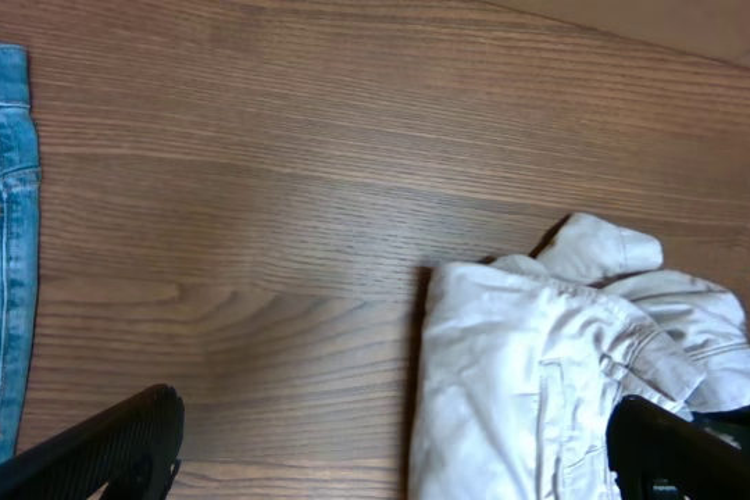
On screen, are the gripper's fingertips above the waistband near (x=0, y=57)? No.
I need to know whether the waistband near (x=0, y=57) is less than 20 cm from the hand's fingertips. No.
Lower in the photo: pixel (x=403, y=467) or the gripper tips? Pixel (x=403, y=467).
